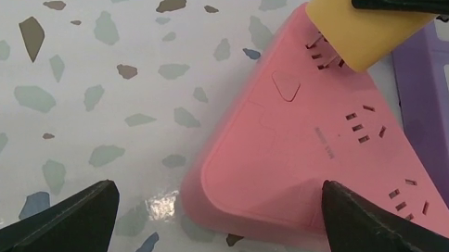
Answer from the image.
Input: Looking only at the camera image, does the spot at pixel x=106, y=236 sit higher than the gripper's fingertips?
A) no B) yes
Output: A)
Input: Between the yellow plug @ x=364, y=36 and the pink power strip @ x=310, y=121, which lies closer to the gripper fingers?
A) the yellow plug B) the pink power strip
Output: B)
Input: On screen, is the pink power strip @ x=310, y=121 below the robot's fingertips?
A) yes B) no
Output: B)
